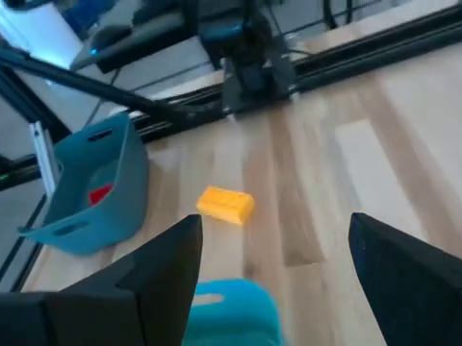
Query: What lateral correction lines the TCP up with the yellow block at (226, 205) in cm? No need to be exact.
Result: 3 left
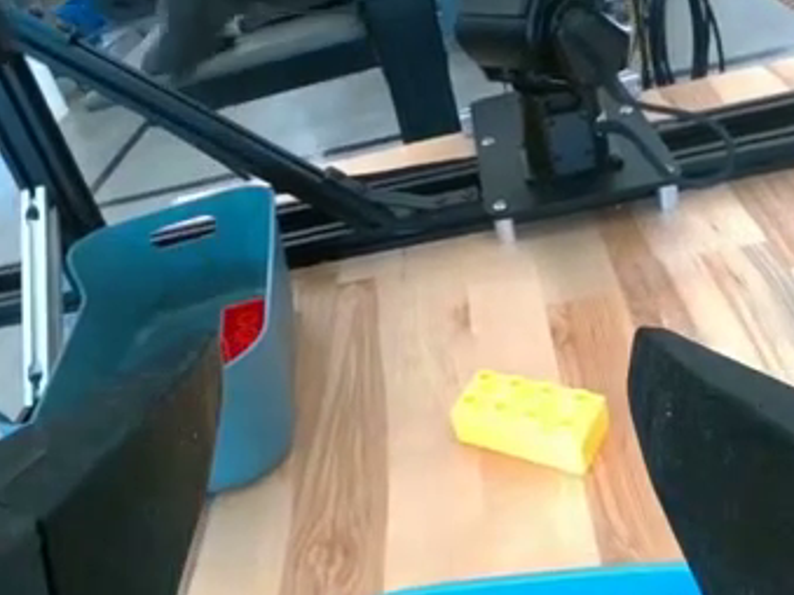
Query: What lateral correction lines the TCP up with the teal bin at (176, 272) in cm? No need to be exact.
Result: 14 left
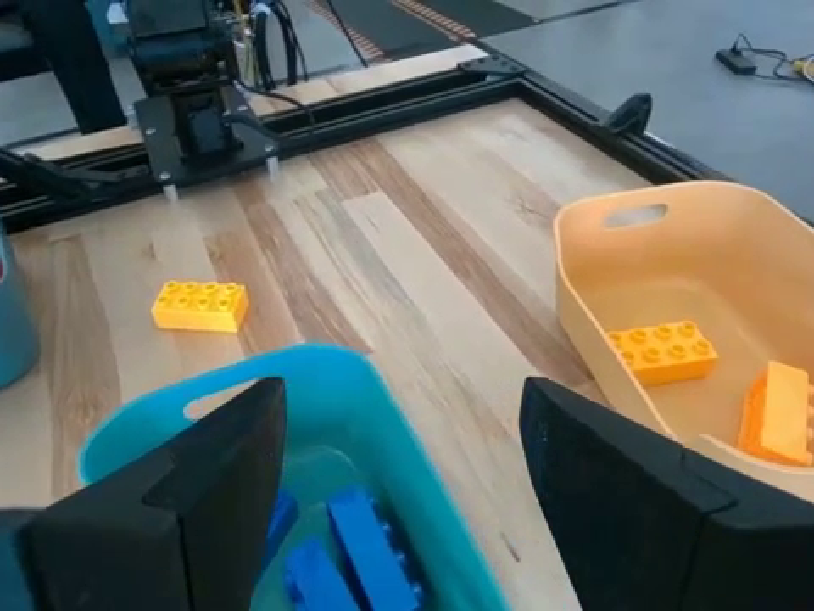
Query: What lateral correction lines the TCP up with the yellow brick at (197, 306) in cm? No need to be exact.
Result: 13 left
